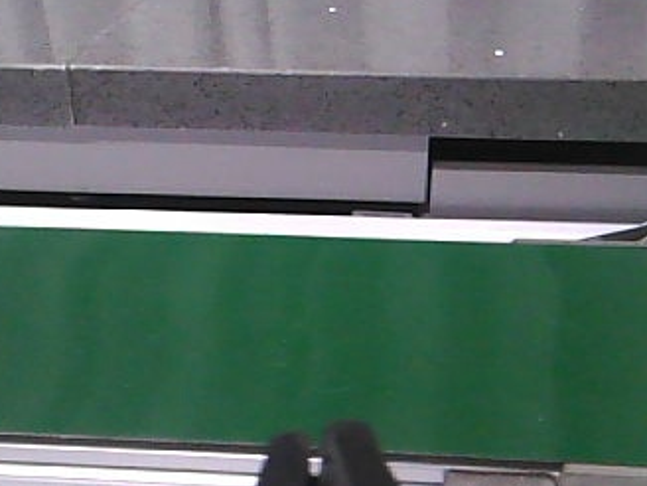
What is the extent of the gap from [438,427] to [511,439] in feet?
0.076

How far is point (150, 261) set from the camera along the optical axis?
1.369ft

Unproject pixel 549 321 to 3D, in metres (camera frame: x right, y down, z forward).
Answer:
(0.087, 0.030, 0.375)

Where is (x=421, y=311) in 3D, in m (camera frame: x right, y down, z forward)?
(0.038, 0.027, 0.381)

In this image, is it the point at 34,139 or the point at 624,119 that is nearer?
the point at 624,119

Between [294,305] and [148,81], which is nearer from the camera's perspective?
[294,305]

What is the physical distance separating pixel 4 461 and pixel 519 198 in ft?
1.304

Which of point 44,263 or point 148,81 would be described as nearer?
point 44,263

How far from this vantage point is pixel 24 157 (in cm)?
63.3

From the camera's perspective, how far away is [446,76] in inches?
22.84

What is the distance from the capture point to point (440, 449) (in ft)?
0.999

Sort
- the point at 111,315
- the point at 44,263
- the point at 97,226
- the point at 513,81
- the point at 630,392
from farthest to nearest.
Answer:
1. the point at 97,226
2. the point at 513,81
3. the point at 44,263
4. the point at 111,315
5. the point at 630,392

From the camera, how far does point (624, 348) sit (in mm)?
357

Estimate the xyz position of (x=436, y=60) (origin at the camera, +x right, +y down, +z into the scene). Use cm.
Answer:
(7.1, -11.4, 60.8)

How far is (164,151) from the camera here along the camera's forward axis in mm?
625

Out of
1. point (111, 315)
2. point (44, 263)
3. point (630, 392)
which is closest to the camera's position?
point (630, 392)

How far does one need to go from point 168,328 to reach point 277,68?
0.876ft

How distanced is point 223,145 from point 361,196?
0.314 ft

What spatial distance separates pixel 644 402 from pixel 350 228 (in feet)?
1.010

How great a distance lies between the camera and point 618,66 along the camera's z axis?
1.951ft

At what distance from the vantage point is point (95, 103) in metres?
0.601

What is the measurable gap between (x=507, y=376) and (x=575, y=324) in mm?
47

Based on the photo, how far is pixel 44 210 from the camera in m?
0.644
